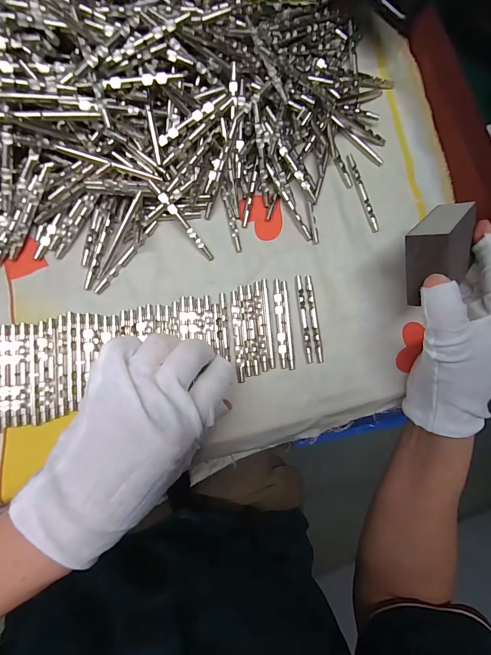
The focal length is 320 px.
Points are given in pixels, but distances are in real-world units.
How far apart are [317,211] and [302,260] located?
0.144 feet

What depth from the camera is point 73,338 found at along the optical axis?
22.8 cm

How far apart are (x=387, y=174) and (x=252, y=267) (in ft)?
0.477

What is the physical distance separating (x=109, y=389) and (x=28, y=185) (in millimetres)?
160

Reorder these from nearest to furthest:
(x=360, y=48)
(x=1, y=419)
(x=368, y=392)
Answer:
(x=1, y=419) → (x=368, y=392) → (x=360, y=48)

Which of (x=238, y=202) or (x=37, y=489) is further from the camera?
(x=238, y=202)

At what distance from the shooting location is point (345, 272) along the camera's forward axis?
10.38 inches

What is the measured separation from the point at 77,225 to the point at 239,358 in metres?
0.151

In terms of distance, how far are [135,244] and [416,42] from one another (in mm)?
273

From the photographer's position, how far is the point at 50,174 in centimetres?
22.4

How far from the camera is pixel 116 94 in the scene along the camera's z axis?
8.63 inches

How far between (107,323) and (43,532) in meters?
0.127

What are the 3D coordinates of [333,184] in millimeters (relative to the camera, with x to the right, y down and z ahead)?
(73, -120, 270)

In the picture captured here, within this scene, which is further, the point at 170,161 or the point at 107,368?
the point at 170,161

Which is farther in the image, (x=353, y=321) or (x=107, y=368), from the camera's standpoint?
(x=353, y=321)

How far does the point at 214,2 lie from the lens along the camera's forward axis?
0.775ft

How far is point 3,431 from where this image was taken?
218mm

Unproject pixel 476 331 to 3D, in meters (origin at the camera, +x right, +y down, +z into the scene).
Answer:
(0.145, 0.003, 0.203)

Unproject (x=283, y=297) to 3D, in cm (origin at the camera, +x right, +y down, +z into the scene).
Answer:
(3.0, -2.3, 25.3)

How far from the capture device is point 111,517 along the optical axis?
170mm

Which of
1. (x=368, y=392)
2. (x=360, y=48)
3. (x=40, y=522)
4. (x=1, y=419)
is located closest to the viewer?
(x=40, y=522)

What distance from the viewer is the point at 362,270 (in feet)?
0.871

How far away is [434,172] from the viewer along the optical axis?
0.914ft
